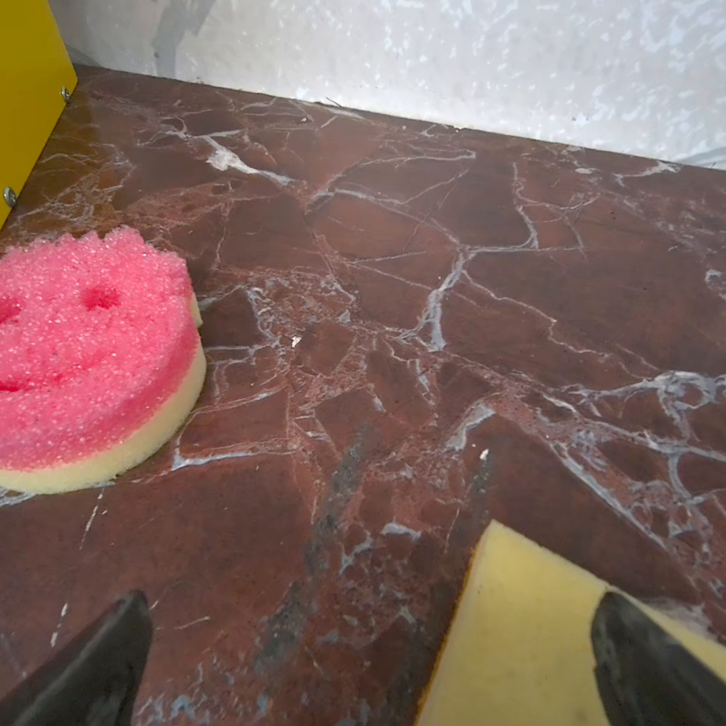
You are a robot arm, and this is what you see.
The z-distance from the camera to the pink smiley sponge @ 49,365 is 159 mm.
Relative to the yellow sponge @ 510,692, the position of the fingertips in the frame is higher.
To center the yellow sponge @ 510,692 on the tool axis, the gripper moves 43 mm right and 50 mm down.
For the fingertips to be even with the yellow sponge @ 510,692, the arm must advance 11 mm.
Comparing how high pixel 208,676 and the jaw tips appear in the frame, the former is lower.
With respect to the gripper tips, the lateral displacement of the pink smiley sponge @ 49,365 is 112 mm left.
